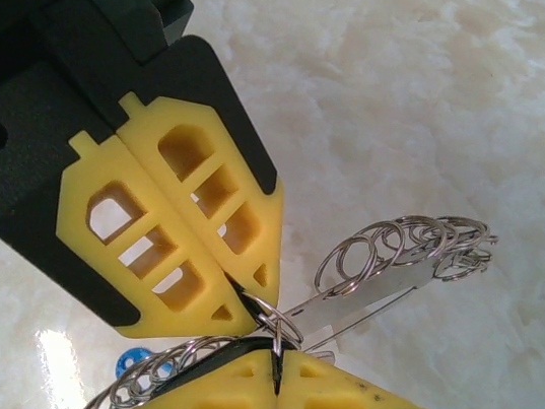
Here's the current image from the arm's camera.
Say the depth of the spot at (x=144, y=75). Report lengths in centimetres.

7.4 cm.

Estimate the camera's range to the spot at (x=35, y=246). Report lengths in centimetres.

6.9 cm.

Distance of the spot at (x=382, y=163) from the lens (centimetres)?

28.0 cm.

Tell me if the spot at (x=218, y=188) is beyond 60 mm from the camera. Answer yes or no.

Yes.

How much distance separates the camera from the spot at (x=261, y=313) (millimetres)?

103 mm.

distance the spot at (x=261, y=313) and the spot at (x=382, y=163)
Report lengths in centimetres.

20.2 cm.

